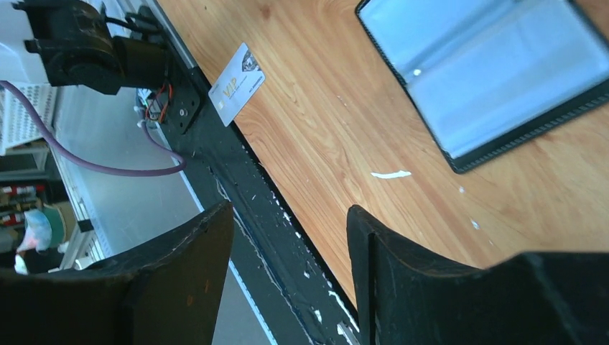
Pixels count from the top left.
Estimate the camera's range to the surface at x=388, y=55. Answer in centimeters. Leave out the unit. 23.3
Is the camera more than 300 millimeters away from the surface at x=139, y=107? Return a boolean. true
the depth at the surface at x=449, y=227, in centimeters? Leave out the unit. 23.2
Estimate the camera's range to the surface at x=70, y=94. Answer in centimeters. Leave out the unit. 67.9
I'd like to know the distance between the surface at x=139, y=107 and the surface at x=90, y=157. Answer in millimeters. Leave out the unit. 260
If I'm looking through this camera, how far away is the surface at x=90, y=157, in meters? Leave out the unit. 0.653
